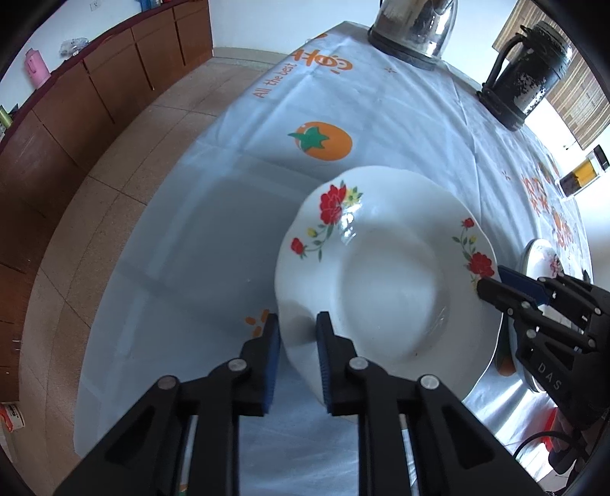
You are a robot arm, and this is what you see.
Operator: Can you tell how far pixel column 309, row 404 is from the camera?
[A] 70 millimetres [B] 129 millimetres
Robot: [B]
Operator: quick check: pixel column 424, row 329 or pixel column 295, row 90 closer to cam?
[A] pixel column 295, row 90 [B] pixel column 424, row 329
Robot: [B]
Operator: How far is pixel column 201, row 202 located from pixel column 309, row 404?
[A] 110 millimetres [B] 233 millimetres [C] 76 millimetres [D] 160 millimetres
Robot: [D]
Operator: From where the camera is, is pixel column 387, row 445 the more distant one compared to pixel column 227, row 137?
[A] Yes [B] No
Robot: [B]
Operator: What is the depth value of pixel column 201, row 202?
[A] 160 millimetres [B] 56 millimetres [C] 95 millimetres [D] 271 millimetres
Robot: [A]
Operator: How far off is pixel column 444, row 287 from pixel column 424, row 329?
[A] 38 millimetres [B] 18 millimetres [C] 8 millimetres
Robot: [A]
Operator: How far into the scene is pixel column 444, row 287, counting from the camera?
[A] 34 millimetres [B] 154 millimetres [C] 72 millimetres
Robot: [B]
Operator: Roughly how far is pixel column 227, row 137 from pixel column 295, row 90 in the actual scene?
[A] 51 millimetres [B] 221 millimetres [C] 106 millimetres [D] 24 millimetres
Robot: [C]
